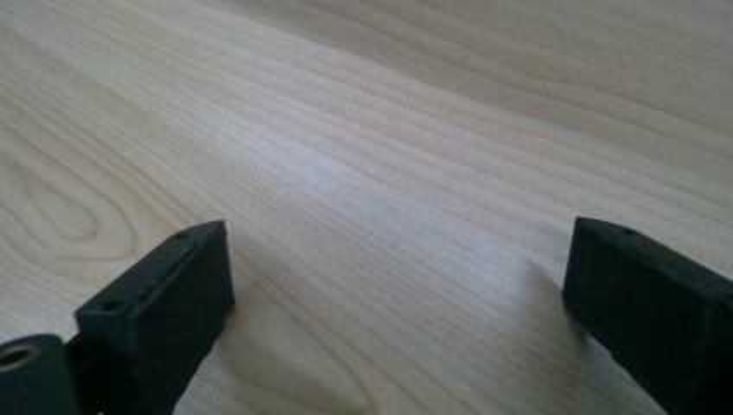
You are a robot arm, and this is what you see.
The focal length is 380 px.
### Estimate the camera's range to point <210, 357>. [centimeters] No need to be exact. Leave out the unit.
9

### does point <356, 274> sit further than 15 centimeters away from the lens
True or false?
false

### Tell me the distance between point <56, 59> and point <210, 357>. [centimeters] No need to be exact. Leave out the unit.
13

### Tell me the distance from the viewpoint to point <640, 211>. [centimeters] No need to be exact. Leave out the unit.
11

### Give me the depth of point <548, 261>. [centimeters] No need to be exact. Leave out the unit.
10

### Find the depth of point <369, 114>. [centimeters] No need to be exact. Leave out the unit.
13

